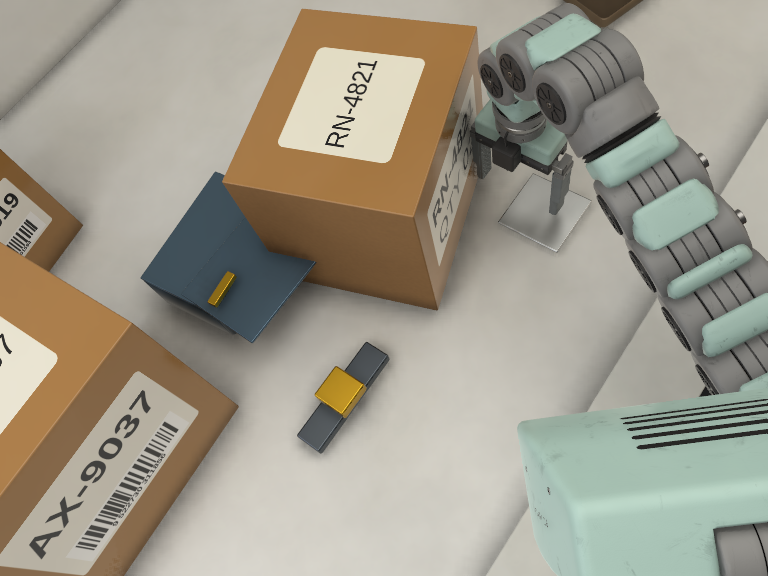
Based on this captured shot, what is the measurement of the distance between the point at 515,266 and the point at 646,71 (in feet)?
1.31

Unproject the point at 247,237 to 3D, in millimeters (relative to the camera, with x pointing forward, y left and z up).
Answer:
(1009, 195, 72)

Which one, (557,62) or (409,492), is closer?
(557,62)

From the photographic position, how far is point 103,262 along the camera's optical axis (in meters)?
1.14

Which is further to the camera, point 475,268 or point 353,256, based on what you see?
point 475,268

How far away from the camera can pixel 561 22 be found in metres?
0.70

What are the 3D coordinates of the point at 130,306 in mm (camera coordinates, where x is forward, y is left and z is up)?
(1094, 393, -29)

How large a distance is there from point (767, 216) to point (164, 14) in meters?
1.11

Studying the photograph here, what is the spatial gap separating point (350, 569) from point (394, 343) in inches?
11.83

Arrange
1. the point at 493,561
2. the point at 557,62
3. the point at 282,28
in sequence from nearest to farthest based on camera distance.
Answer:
the point at 557,62 → the point at 493,561 → the point at 282,28

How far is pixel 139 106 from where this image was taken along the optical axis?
1.27 meters

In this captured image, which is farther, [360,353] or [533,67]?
[360,353]

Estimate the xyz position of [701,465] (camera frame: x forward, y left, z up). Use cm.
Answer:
(32.0, -14.4, -8.0)

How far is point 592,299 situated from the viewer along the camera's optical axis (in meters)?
0.97

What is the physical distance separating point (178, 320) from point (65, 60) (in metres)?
0.64

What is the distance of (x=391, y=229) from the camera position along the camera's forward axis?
32.05 inches

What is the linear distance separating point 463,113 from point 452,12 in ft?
1.41

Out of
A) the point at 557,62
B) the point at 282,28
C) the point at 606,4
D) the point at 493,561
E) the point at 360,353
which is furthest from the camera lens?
the point at 282,28

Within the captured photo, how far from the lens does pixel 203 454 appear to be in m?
0.96

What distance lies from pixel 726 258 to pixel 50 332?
667 mm

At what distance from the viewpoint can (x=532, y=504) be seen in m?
0.38

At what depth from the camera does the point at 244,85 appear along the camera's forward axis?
4.106 feet

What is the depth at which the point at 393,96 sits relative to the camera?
0.85m
